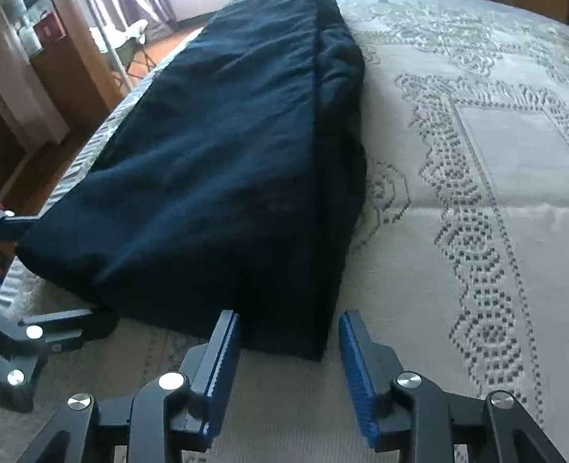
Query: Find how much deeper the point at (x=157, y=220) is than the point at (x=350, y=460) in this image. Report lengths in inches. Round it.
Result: 3 in
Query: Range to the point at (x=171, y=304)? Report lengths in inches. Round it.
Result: 6 in
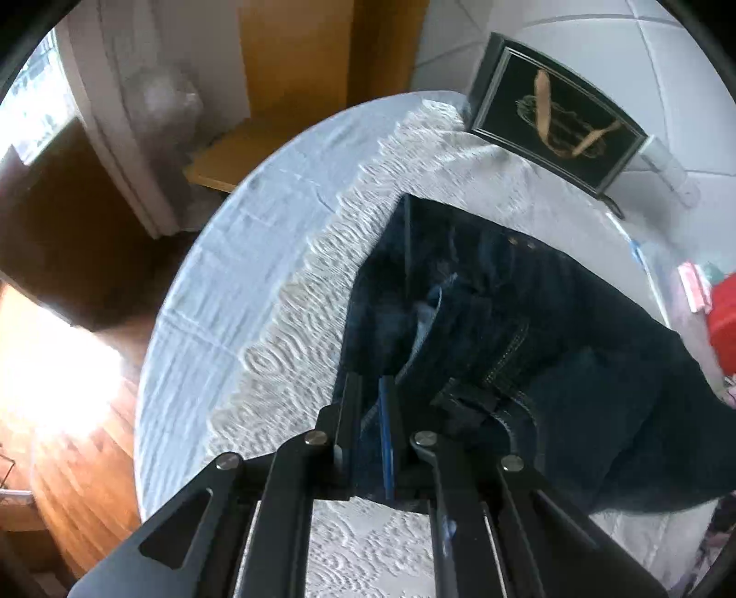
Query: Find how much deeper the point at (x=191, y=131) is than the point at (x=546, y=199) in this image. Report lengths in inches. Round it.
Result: 18 in
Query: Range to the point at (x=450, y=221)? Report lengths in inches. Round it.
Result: 11 in
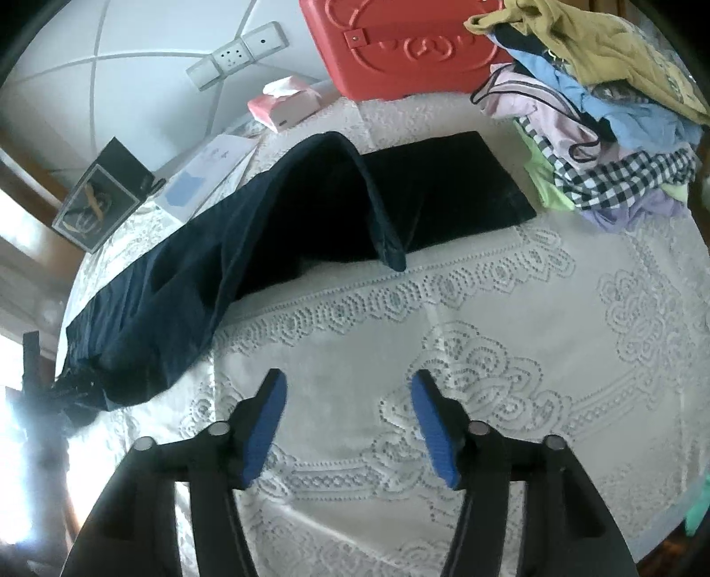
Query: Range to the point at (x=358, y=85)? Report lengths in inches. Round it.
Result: 12 in
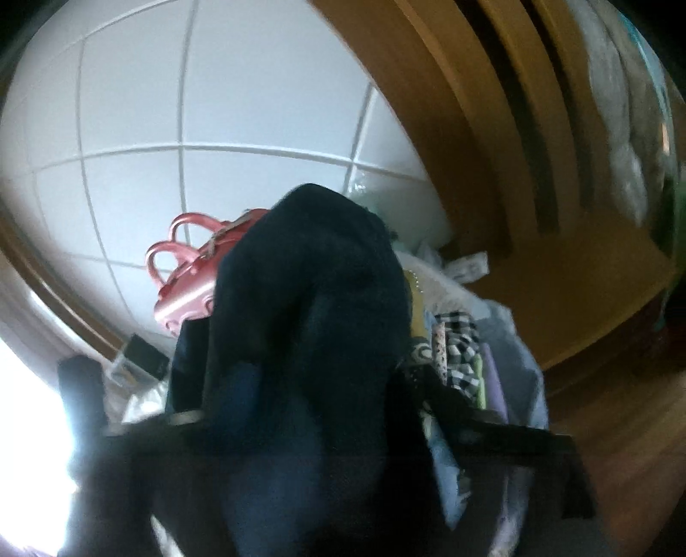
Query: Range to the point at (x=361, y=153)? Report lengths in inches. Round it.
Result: 19 in
